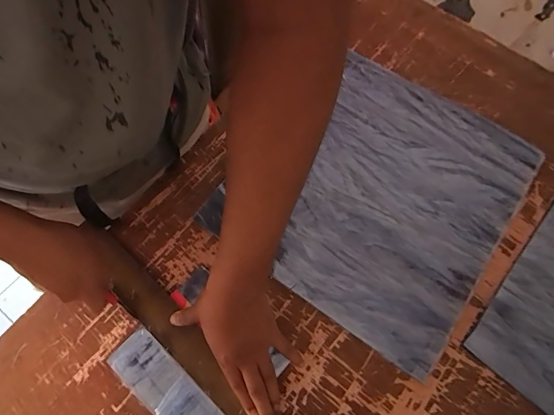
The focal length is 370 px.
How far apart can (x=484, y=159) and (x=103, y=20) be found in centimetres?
56.9

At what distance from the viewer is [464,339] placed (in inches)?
19.89

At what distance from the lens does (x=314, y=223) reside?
0.542 metres

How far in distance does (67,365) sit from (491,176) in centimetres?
65.5

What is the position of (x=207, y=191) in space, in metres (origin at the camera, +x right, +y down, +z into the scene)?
(-0.106, -0.023, 0.553)

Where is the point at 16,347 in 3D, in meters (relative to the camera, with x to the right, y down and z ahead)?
(-0.333, 0.179, 0.455)

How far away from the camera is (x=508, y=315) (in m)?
0.508

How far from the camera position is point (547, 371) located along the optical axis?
0.493m

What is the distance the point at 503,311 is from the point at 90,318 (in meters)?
0.551

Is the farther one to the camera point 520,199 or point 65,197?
point 520,199

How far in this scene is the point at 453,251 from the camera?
541 millimetres

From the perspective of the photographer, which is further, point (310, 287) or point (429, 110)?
point (429, 110)

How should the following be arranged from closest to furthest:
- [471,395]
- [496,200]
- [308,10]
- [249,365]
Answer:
[308,10] → [249,365] → [471,395] → [496,200]

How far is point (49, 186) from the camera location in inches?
14.18

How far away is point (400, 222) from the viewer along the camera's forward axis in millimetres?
549

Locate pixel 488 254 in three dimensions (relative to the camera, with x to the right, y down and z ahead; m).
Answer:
(0.301, 0.068, 0.545)

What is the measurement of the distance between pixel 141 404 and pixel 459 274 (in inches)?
17.89

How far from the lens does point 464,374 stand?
0.492m

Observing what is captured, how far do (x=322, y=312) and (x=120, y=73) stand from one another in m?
0.378

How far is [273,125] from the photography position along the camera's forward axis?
0.275 metres

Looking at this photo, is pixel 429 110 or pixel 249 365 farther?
pixel 429 110

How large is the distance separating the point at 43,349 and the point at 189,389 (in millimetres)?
196

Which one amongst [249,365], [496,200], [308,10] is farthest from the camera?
[496,200]
